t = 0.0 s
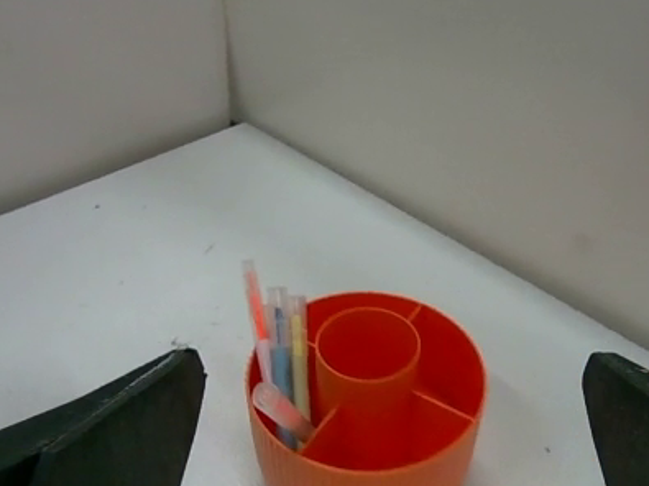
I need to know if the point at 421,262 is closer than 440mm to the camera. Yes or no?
No
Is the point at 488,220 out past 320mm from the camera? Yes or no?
Yes
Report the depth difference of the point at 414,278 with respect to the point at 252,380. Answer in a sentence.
It's 215mm farther away.
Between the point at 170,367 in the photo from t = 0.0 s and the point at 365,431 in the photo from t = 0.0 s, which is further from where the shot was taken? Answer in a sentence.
I'd go with the point at 365,431 in the photo from t = 0.0 s.
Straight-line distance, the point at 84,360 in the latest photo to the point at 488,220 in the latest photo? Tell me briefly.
Roughly 383mm.
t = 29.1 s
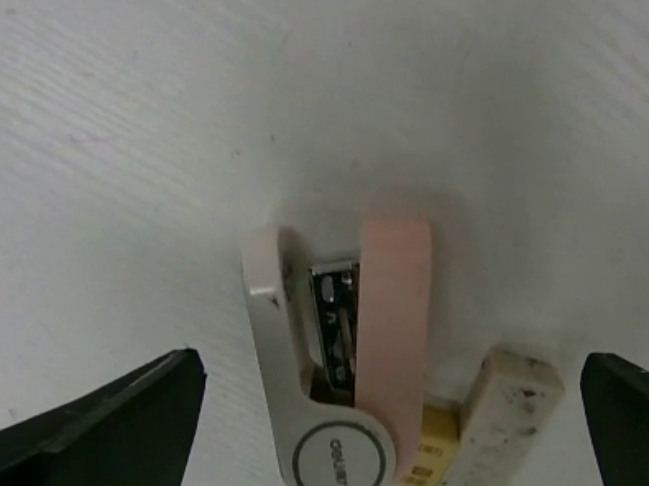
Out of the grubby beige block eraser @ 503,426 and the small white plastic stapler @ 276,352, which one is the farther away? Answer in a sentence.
The more distant is the grubby beige block eraser.
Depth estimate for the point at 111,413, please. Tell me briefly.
About 106mm.
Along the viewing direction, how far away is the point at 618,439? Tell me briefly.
Depth: 118mm.
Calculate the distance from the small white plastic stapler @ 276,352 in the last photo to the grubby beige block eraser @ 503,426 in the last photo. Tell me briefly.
Estimated: 70mm.
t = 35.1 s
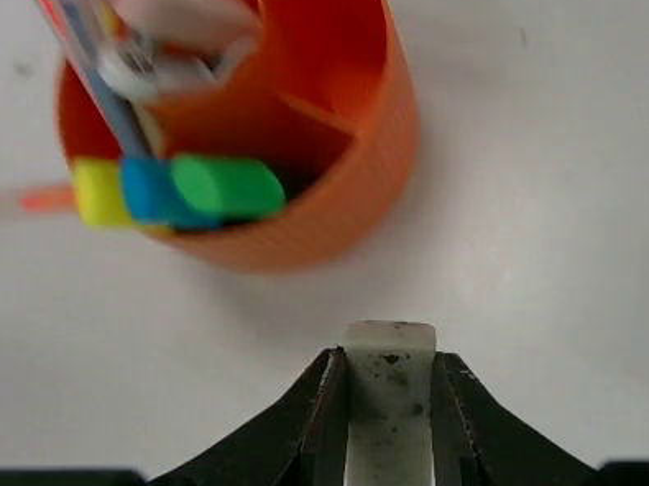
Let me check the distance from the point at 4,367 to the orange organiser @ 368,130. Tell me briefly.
259mm or so.
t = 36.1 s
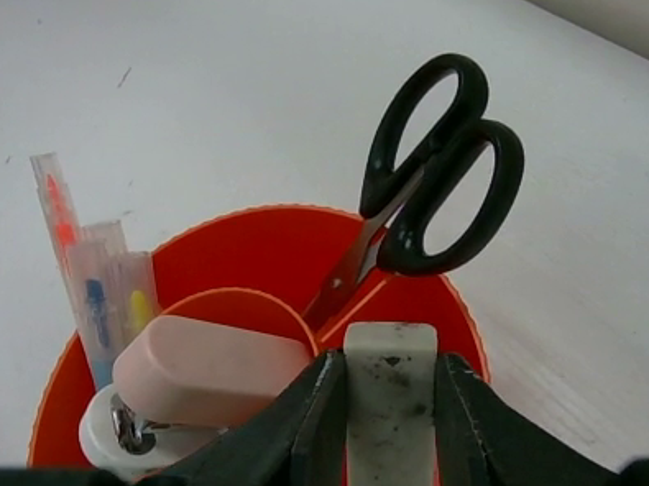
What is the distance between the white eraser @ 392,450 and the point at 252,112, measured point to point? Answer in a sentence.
They're about 281mm apart.
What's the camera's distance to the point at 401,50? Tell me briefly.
382mm, roughly.
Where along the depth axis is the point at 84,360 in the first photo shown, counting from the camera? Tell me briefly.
538mm.
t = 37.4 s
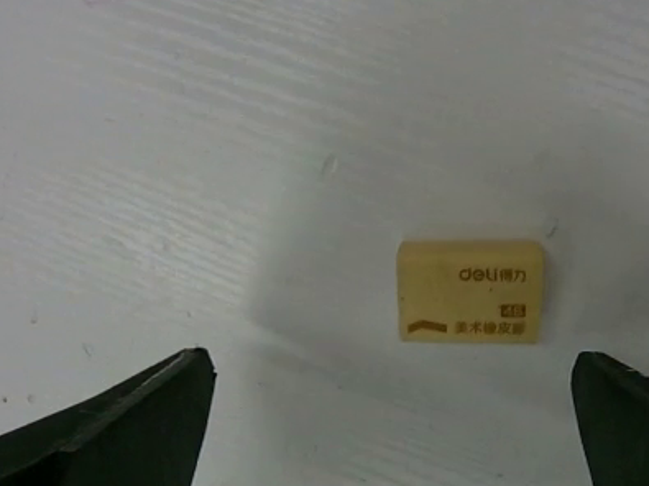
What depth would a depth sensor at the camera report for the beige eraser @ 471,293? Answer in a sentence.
It's 142mm away.
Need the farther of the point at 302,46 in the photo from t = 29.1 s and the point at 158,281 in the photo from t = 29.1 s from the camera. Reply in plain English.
Probably the point at 158,281 in the photo from t = 29.1 s.
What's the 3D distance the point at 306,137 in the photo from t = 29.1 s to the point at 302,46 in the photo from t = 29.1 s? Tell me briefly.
Approximately 19mm.
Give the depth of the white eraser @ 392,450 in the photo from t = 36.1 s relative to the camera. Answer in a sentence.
I'd estimate 145mm.
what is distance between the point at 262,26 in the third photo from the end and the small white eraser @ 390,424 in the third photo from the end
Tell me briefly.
162mm or so.
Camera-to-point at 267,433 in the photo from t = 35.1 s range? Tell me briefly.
Around 93mm.
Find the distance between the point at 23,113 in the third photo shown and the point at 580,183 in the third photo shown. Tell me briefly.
About 334mm apart.
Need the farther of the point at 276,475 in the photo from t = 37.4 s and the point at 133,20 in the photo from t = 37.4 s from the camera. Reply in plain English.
Farther: the point at 276,475 in the photo from t = 37.4 s
